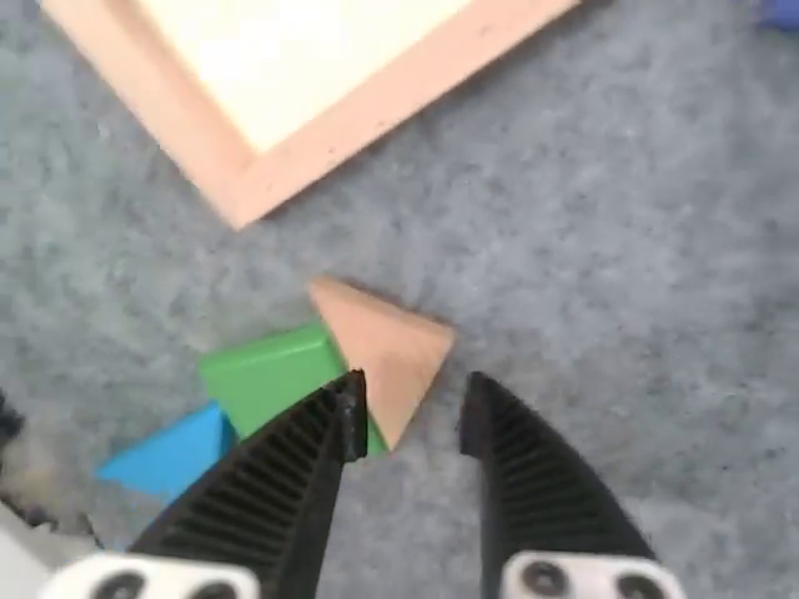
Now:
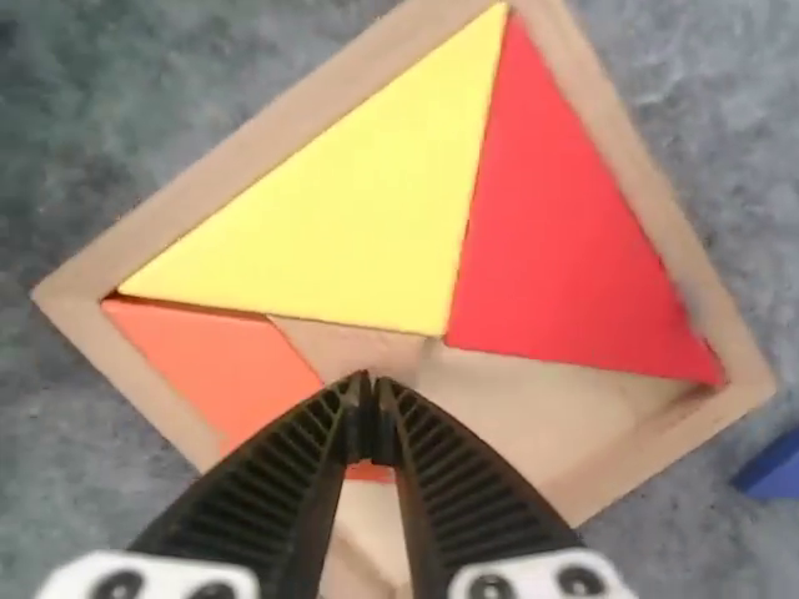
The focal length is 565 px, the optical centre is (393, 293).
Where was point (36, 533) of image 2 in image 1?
out of view
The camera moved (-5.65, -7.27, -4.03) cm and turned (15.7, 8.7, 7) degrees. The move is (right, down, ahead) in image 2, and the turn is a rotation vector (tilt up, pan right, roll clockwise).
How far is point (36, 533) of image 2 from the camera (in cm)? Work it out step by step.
Match in image 1: out of view, so can't triangulate
Depth by eye ≈ 14.3 cm
